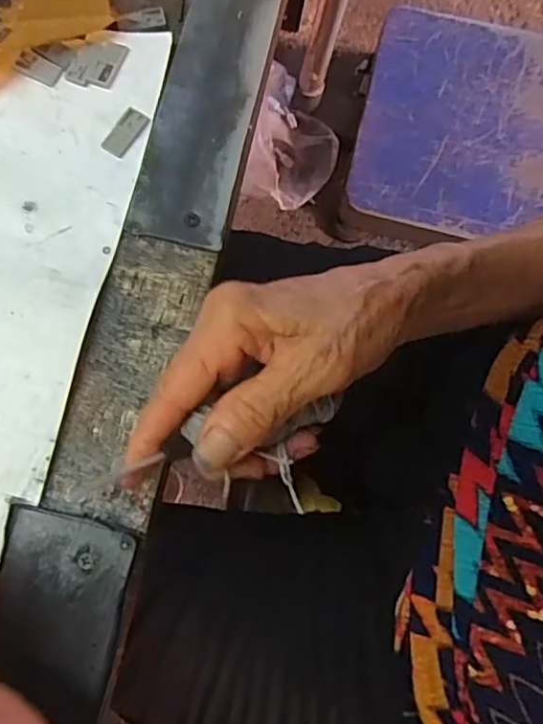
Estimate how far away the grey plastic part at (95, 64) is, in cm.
36.3
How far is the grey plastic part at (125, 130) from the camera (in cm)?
34.6
